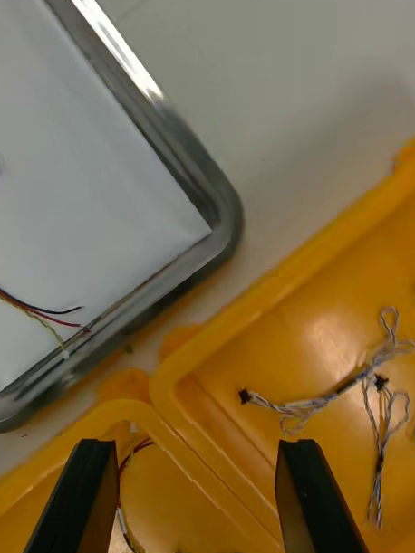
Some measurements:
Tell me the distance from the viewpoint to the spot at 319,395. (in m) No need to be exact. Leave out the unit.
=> 0.31
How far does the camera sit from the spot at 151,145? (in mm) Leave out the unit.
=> 262
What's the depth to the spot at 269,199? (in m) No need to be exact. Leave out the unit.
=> 0.28
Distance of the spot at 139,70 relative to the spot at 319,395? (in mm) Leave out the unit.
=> 295
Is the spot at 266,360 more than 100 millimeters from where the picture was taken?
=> yep
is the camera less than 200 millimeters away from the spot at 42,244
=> nope
